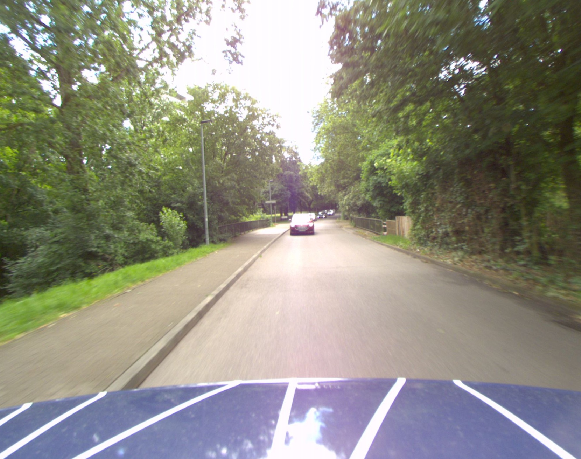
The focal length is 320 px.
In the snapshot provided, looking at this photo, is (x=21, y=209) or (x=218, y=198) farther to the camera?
(x=21, y=209)

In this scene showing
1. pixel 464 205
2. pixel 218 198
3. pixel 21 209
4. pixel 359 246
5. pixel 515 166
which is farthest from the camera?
pixel 21 209

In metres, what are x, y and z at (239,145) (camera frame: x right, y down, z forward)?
(-3.20, -5.19, 19.64)

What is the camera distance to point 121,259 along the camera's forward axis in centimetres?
1286

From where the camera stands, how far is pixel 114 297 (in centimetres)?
640

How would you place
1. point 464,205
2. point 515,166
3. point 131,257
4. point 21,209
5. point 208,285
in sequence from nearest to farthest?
point 208,285 → point 515,166 → point 464,205 → point 131,257 → point 21,209

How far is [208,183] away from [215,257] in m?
7.39

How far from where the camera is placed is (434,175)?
10901 mm

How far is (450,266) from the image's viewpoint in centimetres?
874

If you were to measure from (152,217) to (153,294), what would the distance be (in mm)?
11511

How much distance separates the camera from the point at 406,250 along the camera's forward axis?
12421mm

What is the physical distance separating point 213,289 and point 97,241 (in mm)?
7208

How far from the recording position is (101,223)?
1280 cm

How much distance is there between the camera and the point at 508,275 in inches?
270

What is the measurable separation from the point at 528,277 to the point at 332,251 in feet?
27.0

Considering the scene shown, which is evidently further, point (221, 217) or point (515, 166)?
point (221, 217)

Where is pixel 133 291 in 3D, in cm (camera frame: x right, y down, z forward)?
(-344, 135, 706)

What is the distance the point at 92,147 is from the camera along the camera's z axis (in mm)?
11978

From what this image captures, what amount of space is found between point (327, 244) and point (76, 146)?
12.5m

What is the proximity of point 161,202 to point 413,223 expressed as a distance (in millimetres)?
13136

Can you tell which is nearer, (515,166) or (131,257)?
(515,166)

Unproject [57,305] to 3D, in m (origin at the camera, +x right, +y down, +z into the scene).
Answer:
(-3.96, 1.28, 5.50)

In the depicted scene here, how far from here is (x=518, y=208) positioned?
266 inches
